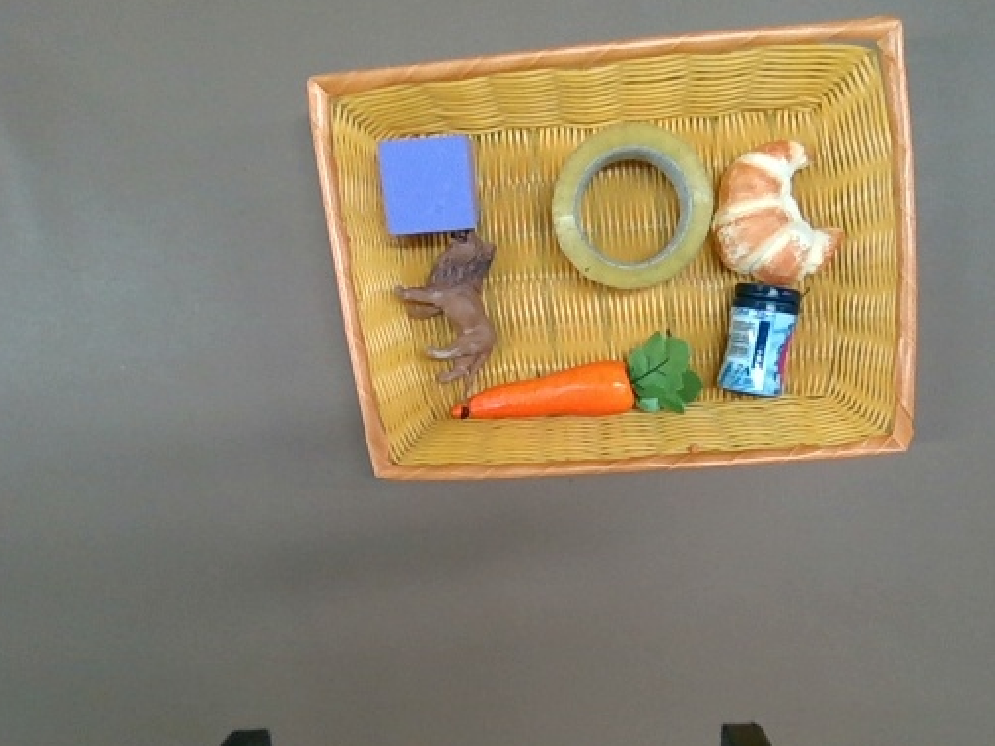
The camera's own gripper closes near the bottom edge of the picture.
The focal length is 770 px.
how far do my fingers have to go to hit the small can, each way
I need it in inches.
6.5 right / 4.7 up / 15.5 forward
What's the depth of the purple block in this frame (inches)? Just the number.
20.1
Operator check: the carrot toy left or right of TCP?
right
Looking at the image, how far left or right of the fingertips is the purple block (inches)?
2.8 left
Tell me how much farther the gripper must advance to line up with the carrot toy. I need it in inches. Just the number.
16.4
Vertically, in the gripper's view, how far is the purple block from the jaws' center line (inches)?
8.4 up
